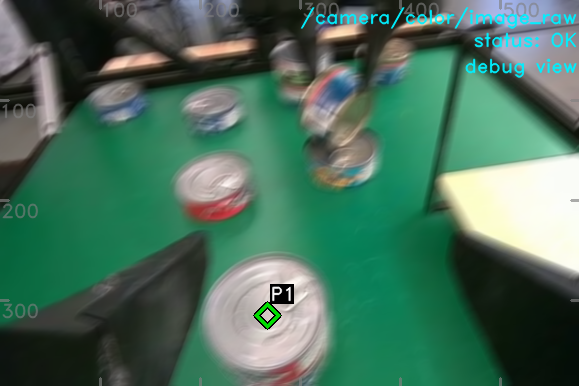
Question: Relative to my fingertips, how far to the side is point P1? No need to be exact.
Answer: Just about 34 mm to the left.

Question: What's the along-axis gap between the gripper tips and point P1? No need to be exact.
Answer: 95 mm or so.

